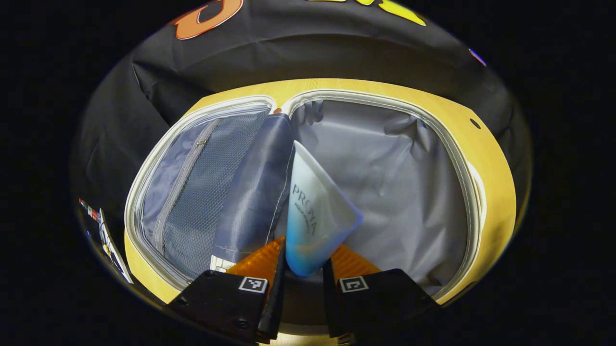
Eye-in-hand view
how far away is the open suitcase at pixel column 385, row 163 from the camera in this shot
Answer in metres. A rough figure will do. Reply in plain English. The camera sees the open suitcase at pixel column 385, row 163 at a depth of 0.18 meters.
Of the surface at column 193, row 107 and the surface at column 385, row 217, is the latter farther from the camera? no
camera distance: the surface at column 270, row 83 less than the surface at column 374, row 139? no
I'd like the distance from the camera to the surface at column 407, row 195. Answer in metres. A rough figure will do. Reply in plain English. The camera sees the surface at column 407, row 195 at a depth of 0.15 meters.
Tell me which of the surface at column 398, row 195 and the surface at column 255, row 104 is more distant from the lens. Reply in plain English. Of the surface at column 398, row 195 and the surface at column 255, row 104, the more distant from the viewpoint is the surface at column 255, row 104.
